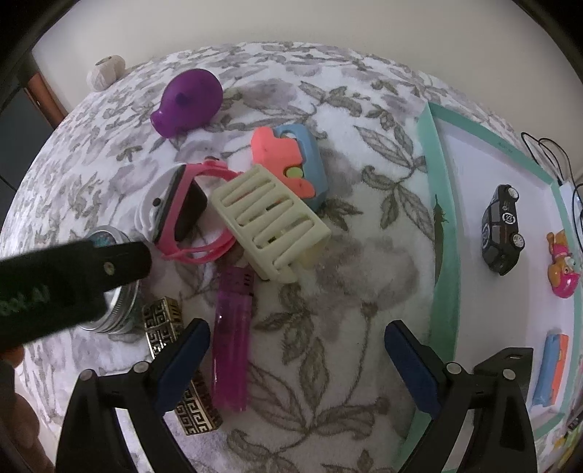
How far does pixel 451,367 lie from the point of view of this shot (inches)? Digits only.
2.5

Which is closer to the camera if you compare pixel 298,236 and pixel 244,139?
pixel 298,236

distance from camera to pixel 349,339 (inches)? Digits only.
4.5

